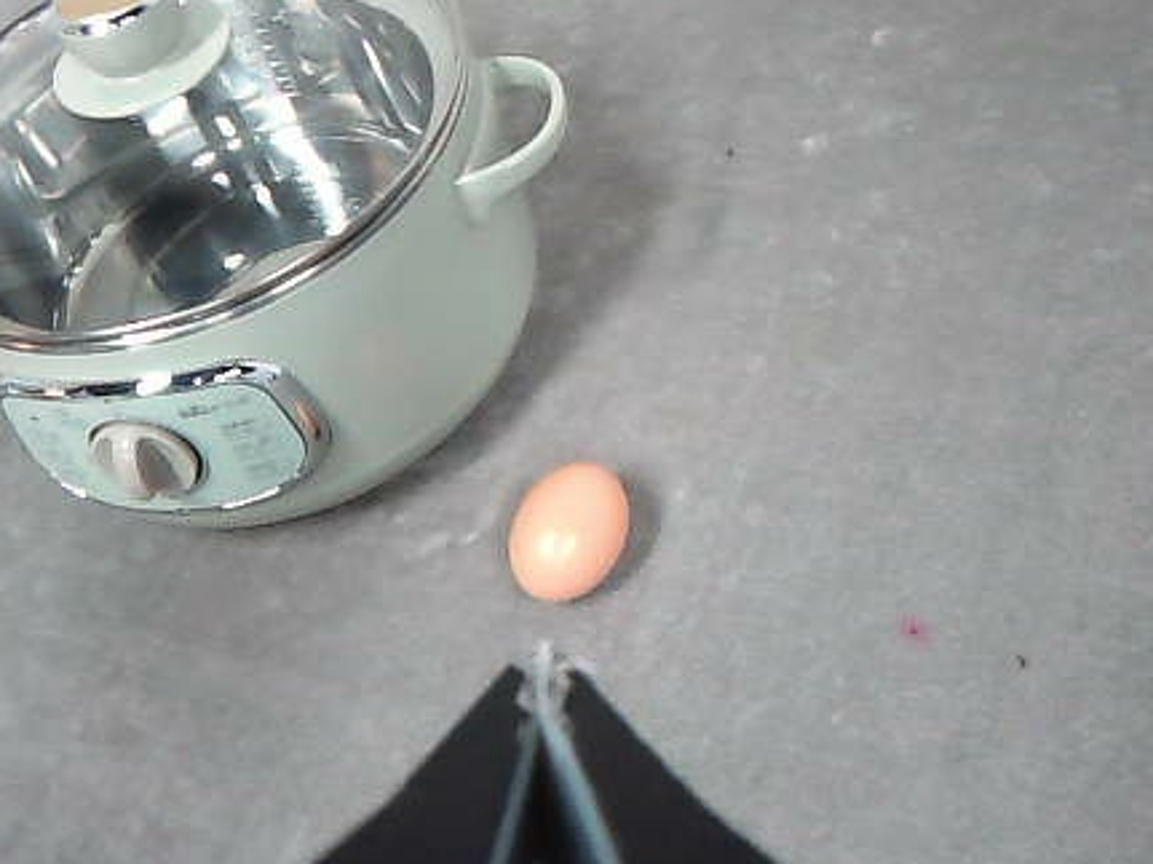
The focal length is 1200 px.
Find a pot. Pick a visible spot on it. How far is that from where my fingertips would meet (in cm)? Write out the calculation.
Where the fingertips would meet: pixel (552, 691), depth ~ 13.4 cm
Pot: pixel (295, 330), depth ~ 42.2 cm
Forward = object depth - fingertip depth = 42.2 - 13.4 = 28.8 cm
Right of the fingertips ~ -9.0 cm
Down from the fingertips ~ -7.1 cm
Total distance = sqrt(forward**2 + right**2 + down**2) = sqrt(28.8**2 + (-9.0)**2 + (-7.1)**2) = 31.0 cm
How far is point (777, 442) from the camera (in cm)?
49.5
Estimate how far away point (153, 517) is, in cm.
49.7
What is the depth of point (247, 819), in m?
0.448
